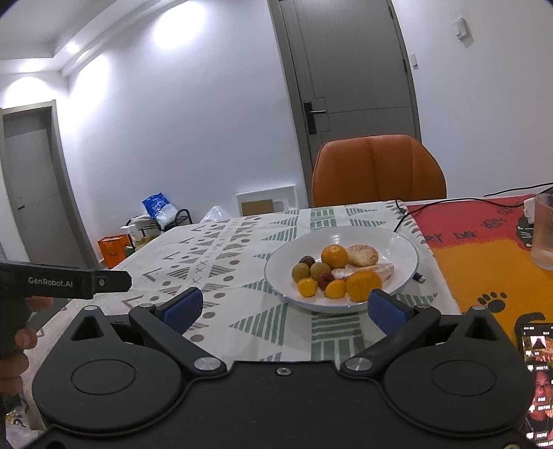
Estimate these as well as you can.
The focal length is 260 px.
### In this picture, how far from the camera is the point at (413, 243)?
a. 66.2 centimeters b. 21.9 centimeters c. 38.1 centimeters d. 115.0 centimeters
c.

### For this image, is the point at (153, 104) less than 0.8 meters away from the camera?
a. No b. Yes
a.

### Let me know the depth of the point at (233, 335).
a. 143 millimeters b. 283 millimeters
b.

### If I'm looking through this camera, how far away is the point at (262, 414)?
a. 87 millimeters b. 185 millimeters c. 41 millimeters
c.

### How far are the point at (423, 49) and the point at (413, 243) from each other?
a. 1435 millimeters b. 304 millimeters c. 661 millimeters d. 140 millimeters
a.

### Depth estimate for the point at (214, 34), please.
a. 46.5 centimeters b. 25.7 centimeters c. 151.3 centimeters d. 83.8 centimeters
c.

